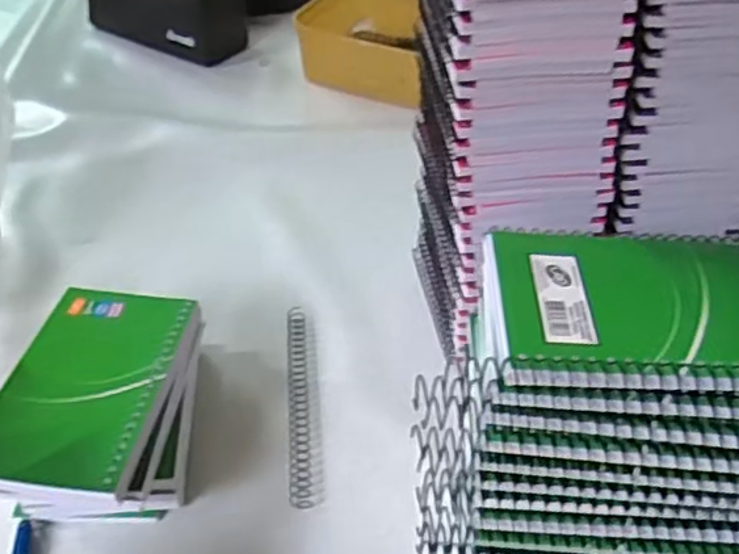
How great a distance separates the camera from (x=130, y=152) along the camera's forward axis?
29.20 inches

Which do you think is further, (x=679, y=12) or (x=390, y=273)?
(x=390, y=273)

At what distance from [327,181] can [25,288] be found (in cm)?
26.6

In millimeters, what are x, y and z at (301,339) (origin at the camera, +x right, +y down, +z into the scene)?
(-48, 44, 531)

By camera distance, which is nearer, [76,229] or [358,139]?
[76,229]

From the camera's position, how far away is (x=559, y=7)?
1.180 ft

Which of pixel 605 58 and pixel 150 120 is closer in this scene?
pixel 605 58

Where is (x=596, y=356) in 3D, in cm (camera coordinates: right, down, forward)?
(8.2, 2.8, 26.8)

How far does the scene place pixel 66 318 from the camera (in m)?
0.43

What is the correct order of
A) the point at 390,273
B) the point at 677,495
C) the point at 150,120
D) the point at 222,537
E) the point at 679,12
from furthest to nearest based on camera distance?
the point at 150,120 → the point at 390,273 → the point at 222,537 → the point at 679,12 → the point at 677,495

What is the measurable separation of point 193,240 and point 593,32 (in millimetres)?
373

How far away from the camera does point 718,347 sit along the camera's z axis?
0.886 feet

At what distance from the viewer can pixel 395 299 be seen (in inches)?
22.48

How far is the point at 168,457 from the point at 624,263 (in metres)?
0.26

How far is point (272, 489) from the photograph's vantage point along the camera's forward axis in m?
0.44

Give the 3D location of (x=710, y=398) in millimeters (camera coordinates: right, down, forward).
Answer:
(122, 43, 267)

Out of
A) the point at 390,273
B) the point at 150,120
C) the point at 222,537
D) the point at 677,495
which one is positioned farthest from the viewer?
the point at 150,120

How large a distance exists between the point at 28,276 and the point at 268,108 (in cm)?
33.0

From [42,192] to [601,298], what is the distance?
0.55 m

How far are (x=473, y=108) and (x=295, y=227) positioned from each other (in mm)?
270

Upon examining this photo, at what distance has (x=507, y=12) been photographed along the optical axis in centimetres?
35.8

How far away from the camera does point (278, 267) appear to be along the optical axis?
59.0cm

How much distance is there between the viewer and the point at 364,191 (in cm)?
66.2
